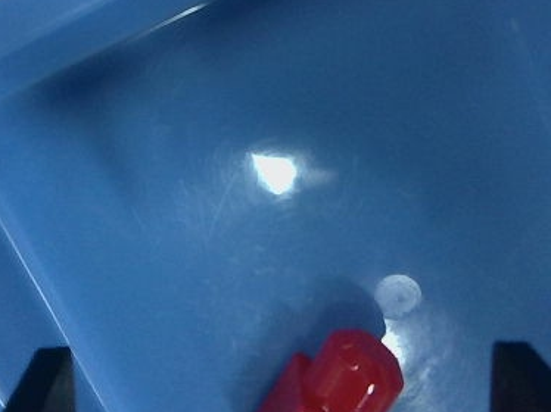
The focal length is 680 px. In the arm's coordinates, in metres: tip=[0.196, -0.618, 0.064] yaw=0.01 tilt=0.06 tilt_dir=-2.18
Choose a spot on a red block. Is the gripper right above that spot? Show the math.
Red block: at (327, 405)
Where the gripper would land: (271, 259)
Offset right in the picture ≈ 0.016 m
Offset up in the picture ≈ -0.036 m
Picture right, in the arm's axes = (cos(yaw), sin(yaw)) = (cos(0.01), sin(0.01)) = (1.000, 0.010)
Picture up, in the arm's axes = (-sin(yaw), cos(yaw)) = (-0.010, 1.000)
Move = offset right × picture right + offset up × picture up = 0.016 × (1.000, 0.010) + (-0.036) × (-0.010, 1.000) = (0.016, -0.036) m
Goal = tip + move = (0.196, -0.618) + (0.016, -0.036) = (0.212, -0.654) m
Length of the move = √(0.016² + (-0.036)²) = 0.039 m
Lined up (within 0.02 m)? 0.039 ≥ 0.02, so no
